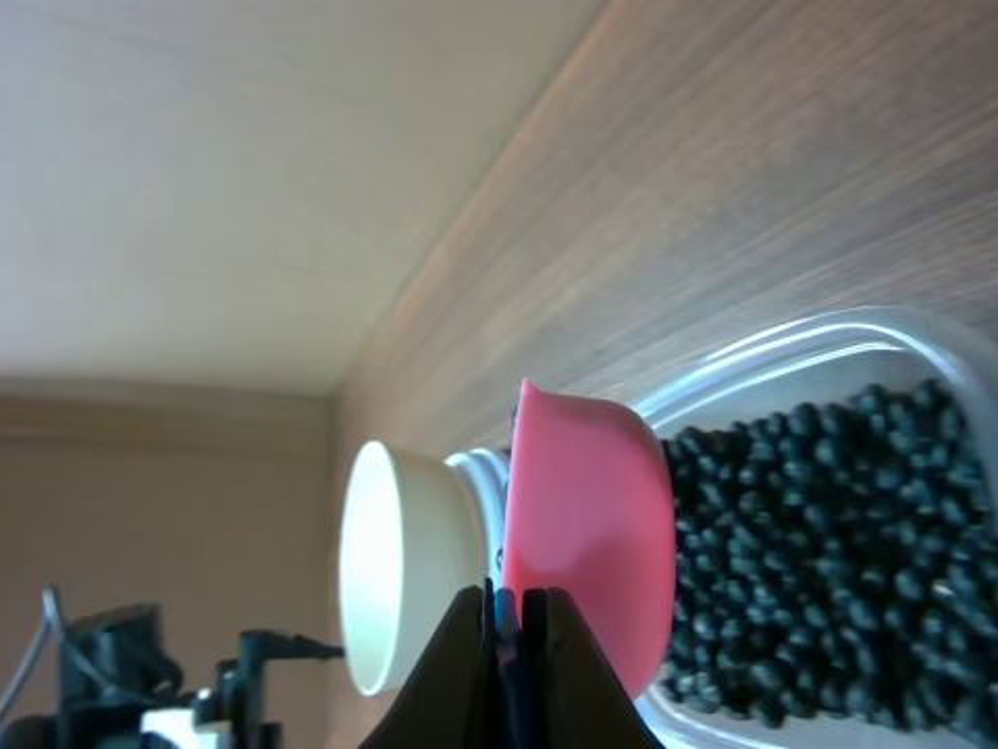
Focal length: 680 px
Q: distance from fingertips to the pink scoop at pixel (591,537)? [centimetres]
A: Around 2.9 cm
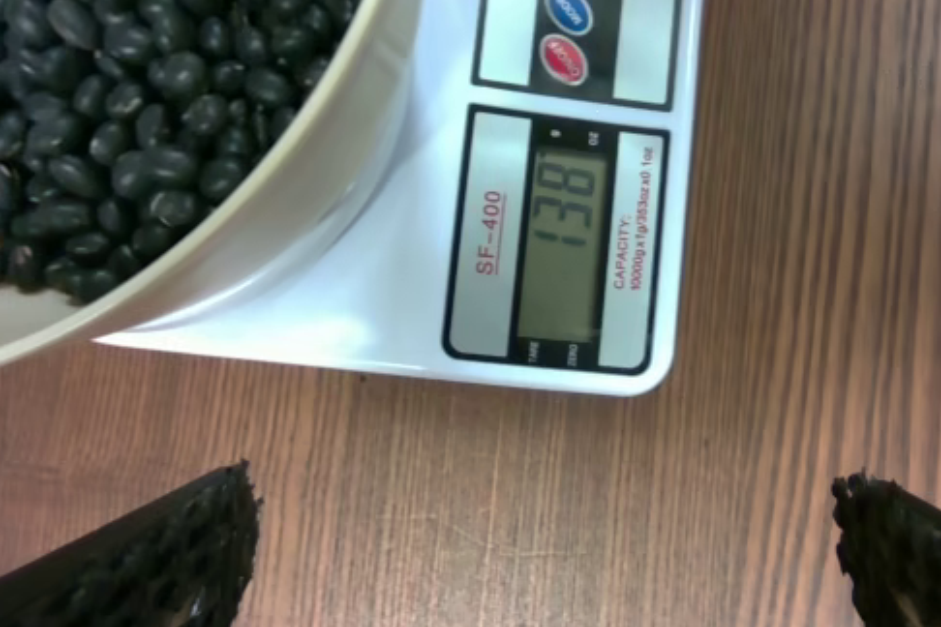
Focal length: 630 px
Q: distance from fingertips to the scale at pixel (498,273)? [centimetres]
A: Around 8.2 cm
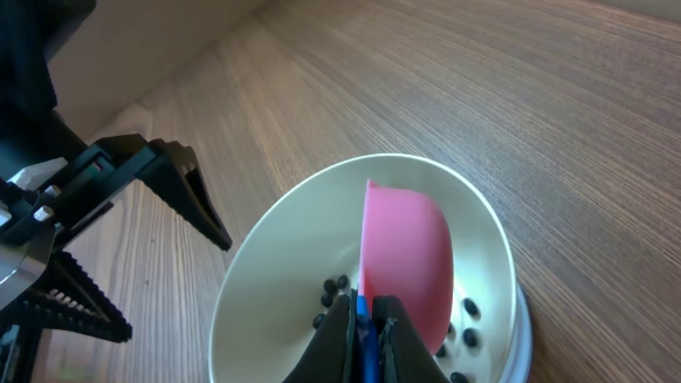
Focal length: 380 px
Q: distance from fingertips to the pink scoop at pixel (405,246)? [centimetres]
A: Around 3.1 cm
